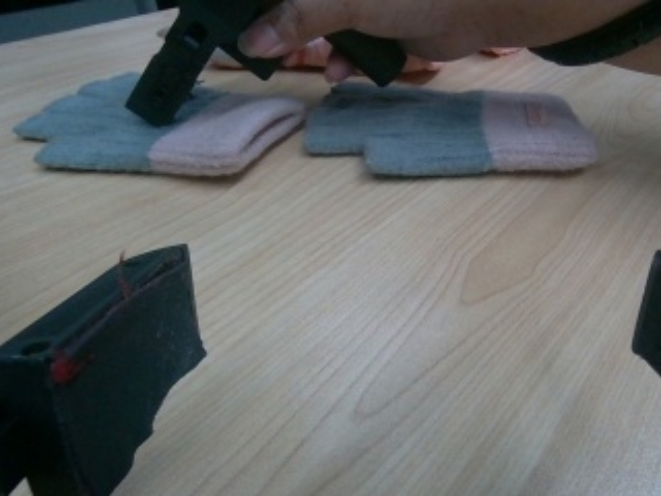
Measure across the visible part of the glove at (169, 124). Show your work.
Actual size ≈ 15.6 cm
Opposite edges: (30, 118), (292, 131)
Size in pixels = √((292 − 30)² + (131 − 118)²) = 262 px
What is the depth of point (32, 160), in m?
0.245
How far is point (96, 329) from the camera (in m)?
0.063
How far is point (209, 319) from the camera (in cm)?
16.2
